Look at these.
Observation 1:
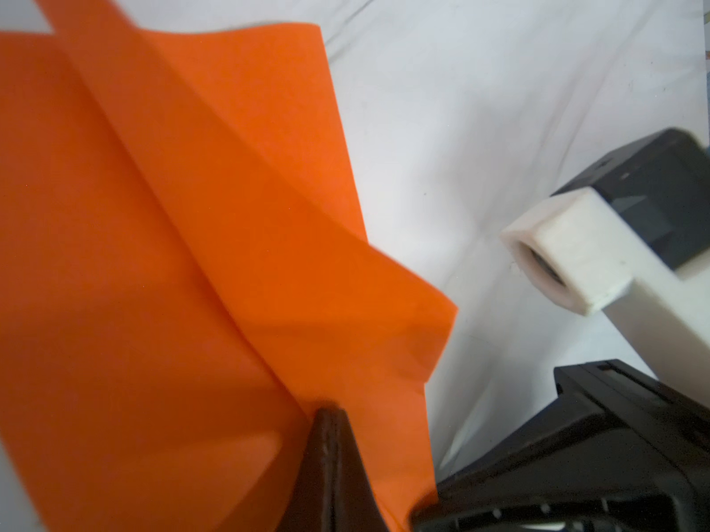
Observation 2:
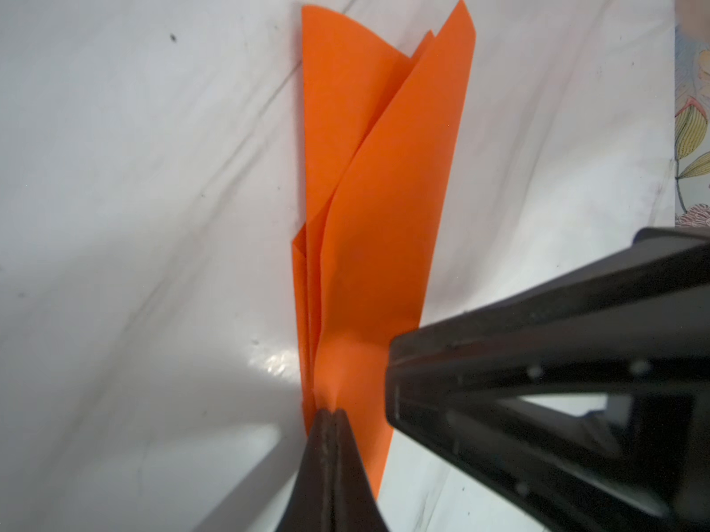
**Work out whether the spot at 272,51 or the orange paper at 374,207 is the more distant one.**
That's the orange paper at 374,207.

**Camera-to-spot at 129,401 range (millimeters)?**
64 mm, roughly.

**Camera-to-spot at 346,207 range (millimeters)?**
93 mm from the camera.

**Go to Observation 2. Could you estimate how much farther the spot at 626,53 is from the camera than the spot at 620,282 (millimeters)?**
About 195 mm.

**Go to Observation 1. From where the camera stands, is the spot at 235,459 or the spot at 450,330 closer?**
The spot at 235,459 is in front.

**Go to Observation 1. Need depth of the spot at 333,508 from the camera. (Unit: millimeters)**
Looks like 62 mm.

